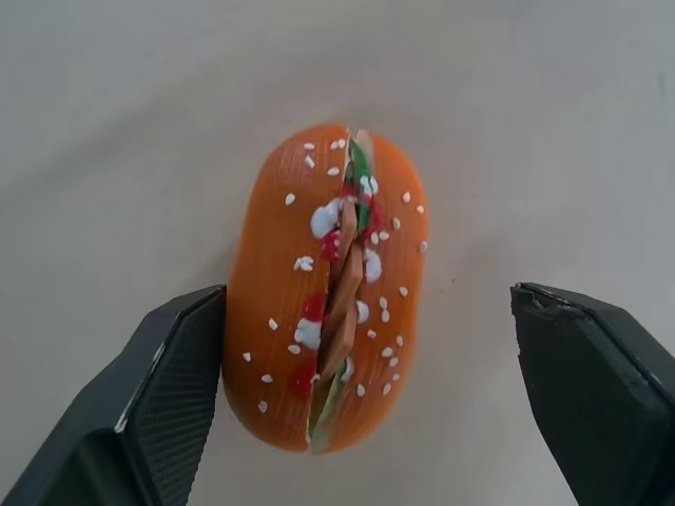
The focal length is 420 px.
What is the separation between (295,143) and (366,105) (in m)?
0.05

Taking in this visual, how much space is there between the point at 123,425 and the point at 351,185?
0.190 feet

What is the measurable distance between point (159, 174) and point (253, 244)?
50 millimetres

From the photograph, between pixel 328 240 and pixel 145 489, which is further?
pixel 328 240

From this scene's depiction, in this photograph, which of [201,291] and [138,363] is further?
[201,291]

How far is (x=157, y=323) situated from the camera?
7.3cm

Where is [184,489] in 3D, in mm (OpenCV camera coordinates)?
(-25, 40, 70)

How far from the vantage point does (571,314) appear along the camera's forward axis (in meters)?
0.07

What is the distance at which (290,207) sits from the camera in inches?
3.31

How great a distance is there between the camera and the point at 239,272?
8.7 centimetres

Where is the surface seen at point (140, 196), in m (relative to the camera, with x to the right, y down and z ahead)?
(-0.053, -0.016, 0.117)

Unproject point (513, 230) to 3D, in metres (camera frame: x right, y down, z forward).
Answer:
(0.057, -0.007, 0.129)

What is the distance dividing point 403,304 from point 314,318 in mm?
20

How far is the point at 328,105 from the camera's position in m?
0.13

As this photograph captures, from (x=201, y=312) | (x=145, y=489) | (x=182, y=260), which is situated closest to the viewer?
(x=145, y=489)

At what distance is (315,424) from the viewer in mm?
84

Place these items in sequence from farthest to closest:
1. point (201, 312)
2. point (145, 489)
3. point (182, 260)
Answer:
point (182, 260)
point (201, 312)
point (145, 489)

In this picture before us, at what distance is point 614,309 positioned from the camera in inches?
2.80

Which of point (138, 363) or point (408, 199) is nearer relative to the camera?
point (138, 363)

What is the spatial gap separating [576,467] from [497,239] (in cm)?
6.9

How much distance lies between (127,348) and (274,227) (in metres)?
0.04

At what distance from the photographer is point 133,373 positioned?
6.1cm

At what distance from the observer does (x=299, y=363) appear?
79mm
